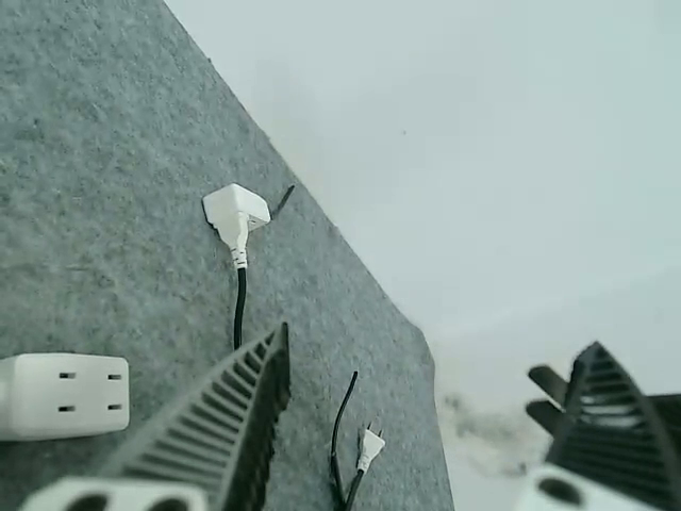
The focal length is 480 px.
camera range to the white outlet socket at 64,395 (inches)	6.9
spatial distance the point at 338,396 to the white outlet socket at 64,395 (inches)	11.5
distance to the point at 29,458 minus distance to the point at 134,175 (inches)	-4.2
